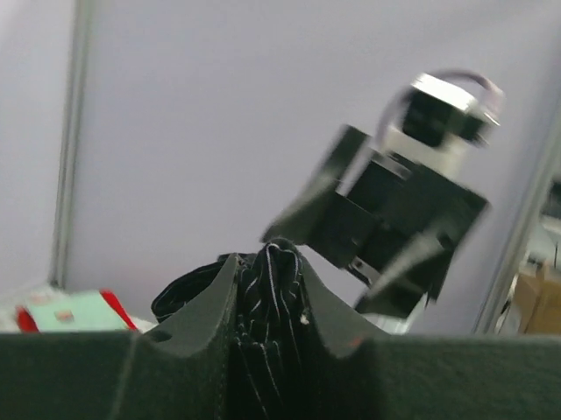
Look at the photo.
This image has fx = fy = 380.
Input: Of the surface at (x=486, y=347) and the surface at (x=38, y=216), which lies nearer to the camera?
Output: The surface at (x=486, y=347)
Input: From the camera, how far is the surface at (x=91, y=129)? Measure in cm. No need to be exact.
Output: 92 cm
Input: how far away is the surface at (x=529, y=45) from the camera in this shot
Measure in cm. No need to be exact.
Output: 70 cm
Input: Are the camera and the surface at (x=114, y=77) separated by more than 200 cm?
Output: No
